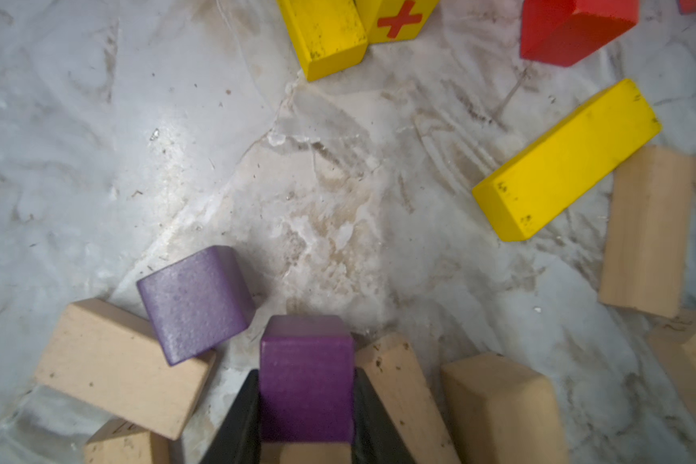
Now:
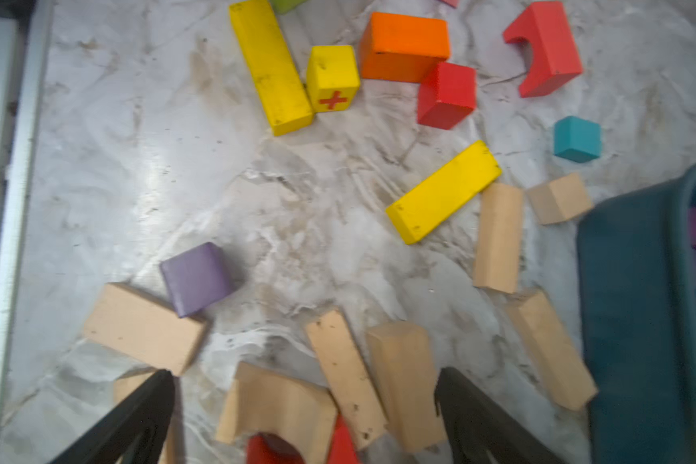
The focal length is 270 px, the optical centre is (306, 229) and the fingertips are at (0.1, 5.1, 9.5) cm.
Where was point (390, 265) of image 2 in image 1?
[477, 272]
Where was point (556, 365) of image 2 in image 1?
out of view
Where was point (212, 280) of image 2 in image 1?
[219, 305]
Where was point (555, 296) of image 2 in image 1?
out of view
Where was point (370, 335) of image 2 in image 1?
[452, 378]
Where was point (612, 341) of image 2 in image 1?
out of view
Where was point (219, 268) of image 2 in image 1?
[229, 287]
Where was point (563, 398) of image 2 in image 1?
out of view
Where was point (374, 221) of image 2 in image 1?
[455, 207]
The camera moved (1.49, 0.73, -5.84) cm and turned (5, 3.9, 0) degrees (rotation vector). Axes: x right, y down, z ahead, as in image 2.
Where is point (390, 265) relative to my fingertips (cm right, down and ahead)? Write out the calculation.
Same point in image 1: (477, 272)
Lens distortion: small
Without the rotation = (477, 272) rotated by (-5, -3.9, 0) degrees = (455, 294)
Parallax in x = 455 - 390 = 65 px
Pixels from centre = 455 - 306 = 149 px
Depth = (focal length * move right - pixels from centre * move ahead) / parallax = (270 * 1.49 - 149 * (-5.84)) / 65 = (402.3 - (-870.16)) / 65 = 1272.46 / 65 = 19.6 cm
Right of the camera ≈ 6.0 cm
Down from the camera ≈ 2.4 cm
Offset = (right, down, depth) - fingertips = (6.0, 2.4, 19.6) - (0.1, 5.1, 9.5) = (5.9, -2.7, 10.1) cm
Between the fingers? no
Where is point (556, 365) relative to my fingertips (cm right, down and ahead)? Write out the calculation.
Same point in image 1: out of view, so can't triangulate
Depth by eye ≈ 18.7 cm
Right of the camera ≈ 17.4 cm
Down from the camera ≈ 8.8 cm
Offset = (right, down, depth) - fingertips = (17.4, 8.8, 18.7) - (0.1, 5.1, 9.5) = (17.3, 3.7, 9.2) cm
Between the fingers? no
